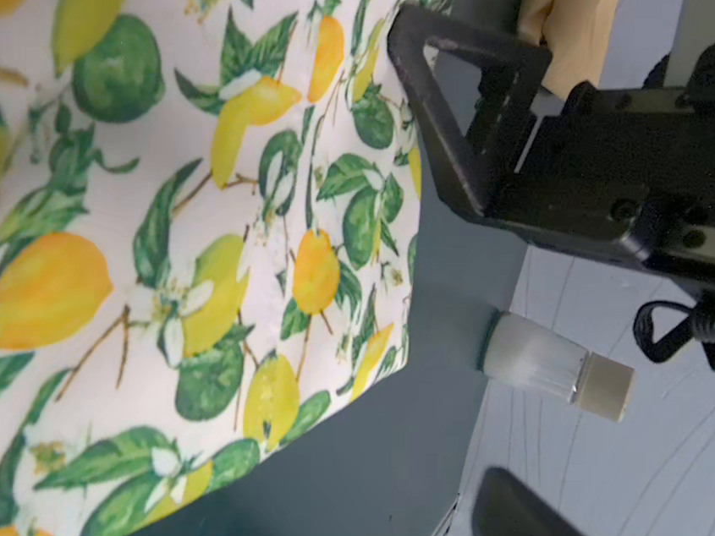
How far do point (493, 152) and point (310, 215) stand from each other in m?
0.095

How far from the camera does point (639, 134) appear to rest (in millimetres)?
229

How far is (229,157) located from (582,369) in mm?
494

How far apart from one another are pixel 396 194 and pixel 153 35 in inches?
5.24

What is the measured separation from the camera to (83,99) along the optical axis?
0.093 metres

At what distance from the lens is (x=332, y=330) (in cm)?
20.5

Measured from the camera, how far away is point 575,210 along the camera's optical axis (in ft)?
0.744

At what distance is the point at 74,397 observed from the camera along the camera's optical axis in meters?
0.112

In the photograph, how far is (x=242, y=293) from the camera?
15.4cm

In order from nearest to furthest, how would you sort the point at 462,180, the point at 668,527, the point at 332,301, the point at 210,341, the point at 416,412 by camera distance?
the point at 210,341 < the point at 332,301 < the point at 462,180 < the point at 416,412 < the point at 668,527

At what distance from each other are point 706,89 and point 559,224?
57 mm

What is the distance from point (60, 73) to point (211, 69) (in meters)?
0.040

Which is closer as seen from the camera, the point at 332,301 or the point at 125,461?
the point at 125,461

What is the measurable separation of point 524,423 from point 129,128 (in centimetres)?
66.7

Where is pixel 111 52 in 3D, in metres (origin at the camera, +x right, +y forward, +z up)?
(-0.045, 0.095, 0.037)

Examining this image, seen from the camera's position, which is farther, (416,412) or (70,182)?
(416,412)

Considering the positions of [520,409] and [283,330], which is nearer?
[283,330]

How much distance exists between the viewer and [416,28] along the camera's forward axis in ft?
0.651

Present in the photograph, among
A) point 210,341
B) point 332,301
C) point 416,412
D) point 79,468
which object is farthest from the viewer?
point 416,412

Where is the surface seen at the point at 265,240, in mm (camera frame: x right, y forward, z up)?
(-26, 158, 7)

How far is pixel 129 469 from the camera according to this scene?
0.130m

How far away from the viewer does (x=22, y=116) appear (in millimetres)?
80

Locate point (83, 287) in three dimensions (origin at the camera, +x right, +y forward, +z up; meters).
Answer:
(-0.055, 0.106, -0.004)
